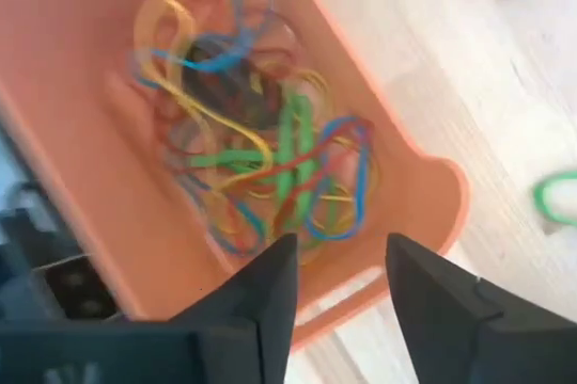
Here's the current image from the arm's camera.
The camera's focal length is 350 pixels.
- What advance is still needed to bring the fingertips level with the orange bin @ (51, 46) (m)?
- 0.084 metres.
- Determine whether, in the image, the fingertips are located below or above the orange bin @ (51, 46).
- Below.
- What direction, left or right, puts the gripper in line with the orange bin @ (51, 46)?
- Left.
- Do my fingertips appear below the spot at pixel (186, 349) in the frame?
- No.
